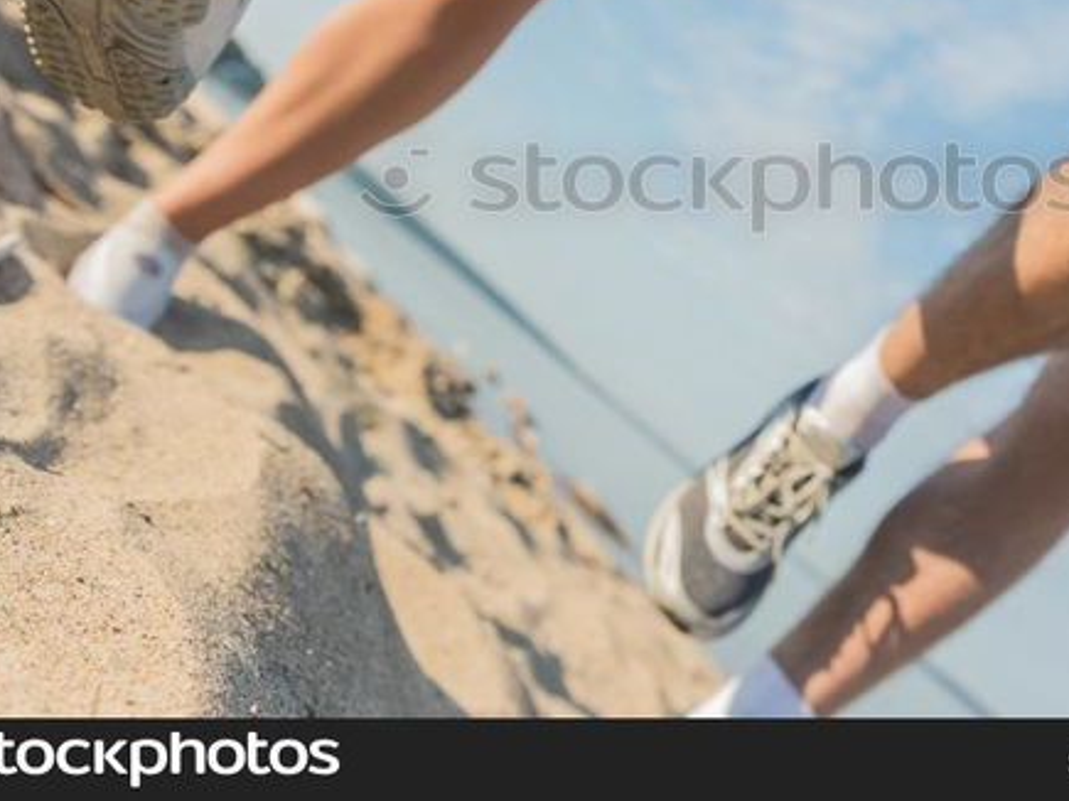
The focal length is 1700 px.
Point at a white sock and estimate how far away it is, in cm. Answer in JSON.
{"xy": [133, 266], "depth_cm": 123.3}
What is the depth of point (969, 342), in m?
1.183
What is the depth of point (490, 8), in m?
1.182
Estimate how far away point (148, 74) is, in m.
0.931
